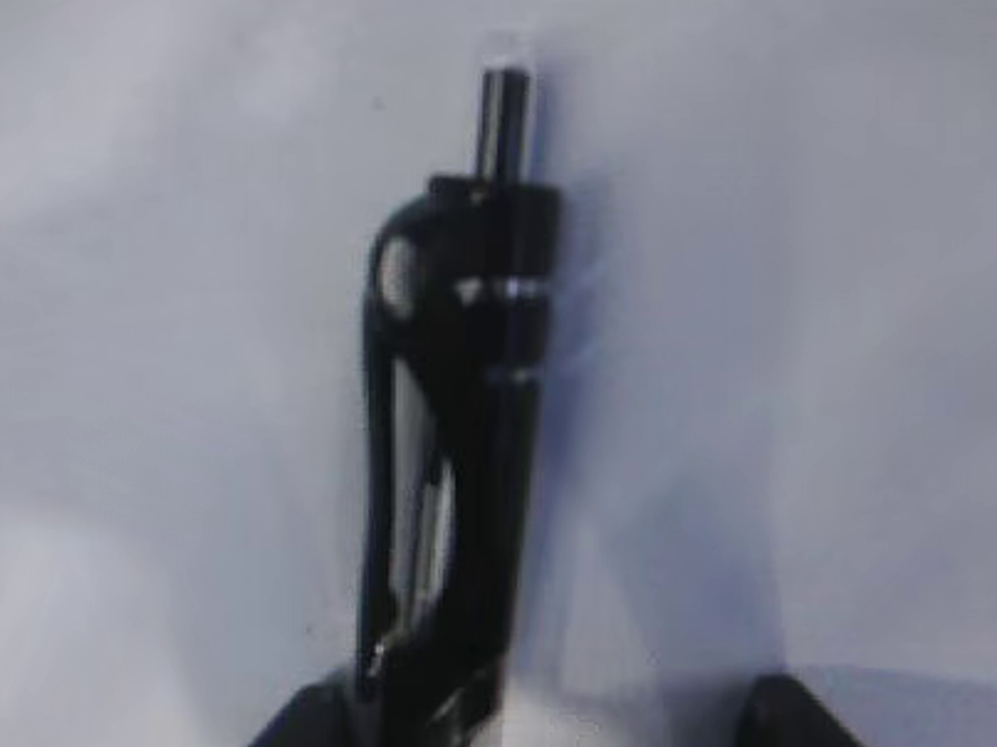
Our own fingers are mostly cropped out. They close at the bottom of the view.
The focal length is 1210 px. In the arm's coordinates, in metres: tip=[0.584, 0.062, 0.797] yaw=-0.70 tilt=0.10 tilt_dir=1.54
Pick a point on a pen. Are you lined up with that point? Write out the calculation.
Pen: pixel (458, 263)
Going straight down, the gripper lands at: (538, 707)
Offset right in the image ≈ -0.006 m
Offset up in the image ≈ 0.046 m
Image right, in the arm's axes = (cos(yaw), sin(yaw)) = (cos(-0.70), sin(-0.70)) = (0.765, -0.644)
Image up, in the arm's axes = (-sin(yaw), cos(yaw)) = (0.644, 0.765)
Move = offset right × image right + offset up × image up = -0.006 × (0.765, -0.644) + 0.046 × (0.644, 0.765) = (0.025, 0.039) m
Goal = tip + move = (0.584, 0.062) + (0.025, 0.039) = (0.609, 0.101) m
Length of the move = √(0.025² + 0.039²) = 0.046 m
Lined up (within 0.02 m)? 0.046 ≥ 0.02, so no
